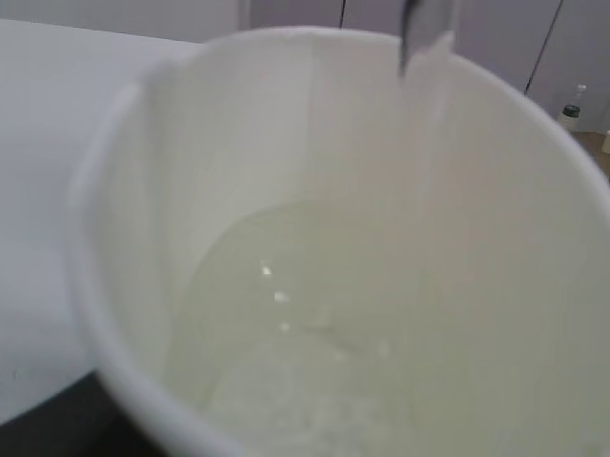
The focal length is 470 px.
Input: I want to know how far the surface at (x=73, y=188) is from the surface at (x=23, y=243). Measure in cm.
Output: The Euclidean distance from the surface at (x=73, y=188) to the surface at (x=23, y=243) measures 4.7 cm.
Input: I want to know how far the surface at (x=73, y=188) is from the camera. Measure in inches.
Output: From where the picture was taken, the surface at (x=73, y=188) is about 10.7 in away.
